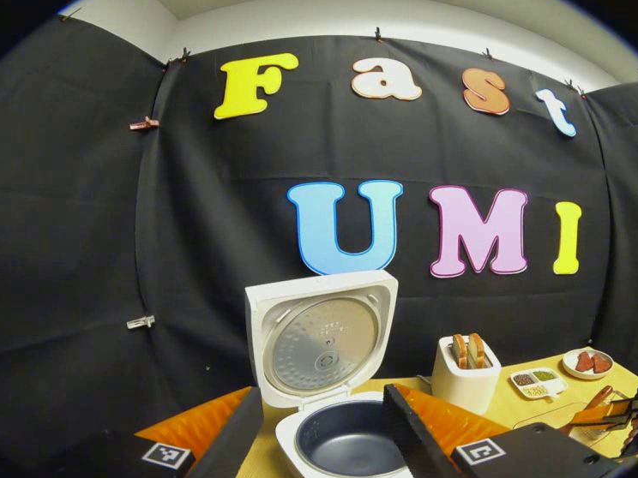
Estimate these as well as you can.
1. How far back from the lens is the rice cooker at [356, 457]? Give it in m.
Looks like 0.332 m.
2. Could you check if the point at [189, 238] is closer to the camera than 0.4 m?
no
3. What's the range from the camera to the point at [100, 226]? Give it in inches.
About 24.3 in.
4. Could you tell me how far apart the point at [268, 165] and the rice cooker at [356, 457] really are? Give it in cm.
Estimated: 84.5 cm.
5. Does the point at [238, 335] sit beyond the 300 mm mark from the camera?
yes
